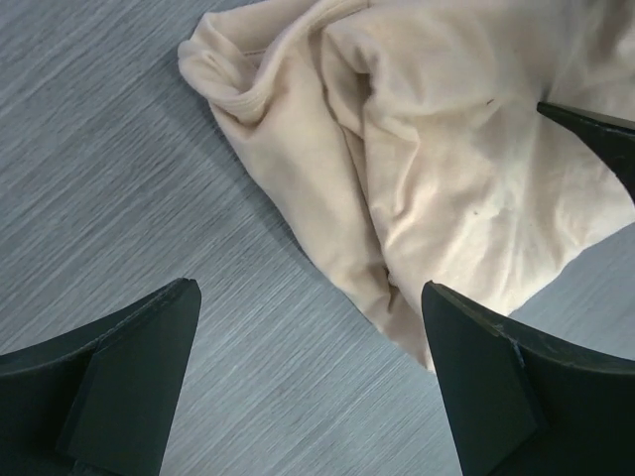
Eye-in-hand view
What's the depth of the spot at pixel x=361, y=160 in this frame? 0.203 metres
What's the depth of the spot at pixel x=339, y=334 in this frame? 0.259 metres
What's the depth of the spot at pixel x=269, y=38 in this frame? 0.202 metres
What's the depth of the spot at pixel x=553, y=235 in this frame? 0.240 metres
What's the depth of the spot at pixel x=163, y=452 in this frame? 0.116 metres
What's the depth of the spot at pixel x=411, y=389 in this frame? 0.288 metres
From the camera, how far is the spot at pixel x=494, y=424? 0.090 metres
